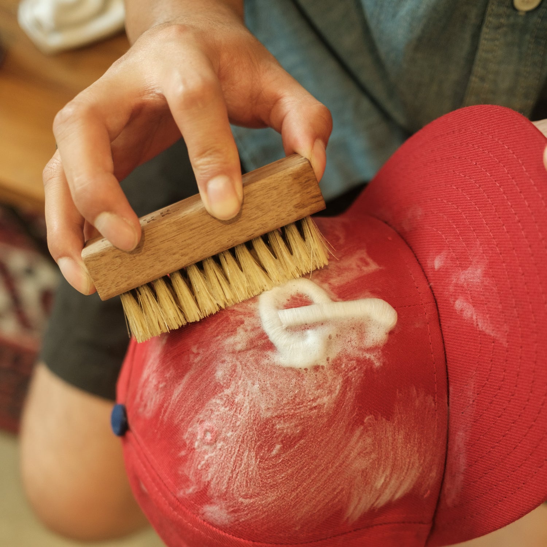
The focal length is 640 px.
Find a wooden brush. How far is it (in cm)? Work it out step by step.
Location: (213, 251)
Edges: (103, 299), (324, 203)
Size in pixels = √((324 - 103)² + (299 - 203)²) = 241 px
Actual size ≈ 11.7 cm
Distance = focal length × actual size / size in pixels = 640 × 11.7 / 241 = 31.1 cm
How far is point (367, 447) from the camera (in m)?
0.293
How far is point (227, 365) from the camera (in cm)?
29.6
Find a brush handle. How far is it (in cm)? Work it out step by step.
Location: (203, 229)
Edges: (91, 277), (316, 180)
Size in pixels = √((316 - 91)² + (277 - 180)²) = 245 px
Actual size ≈ 11.7 cm
Distance = focal length × actual size / size in pixels = 640 × 11.7 / 245 = 30.6 cm
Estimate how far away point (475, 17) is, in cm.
38.3
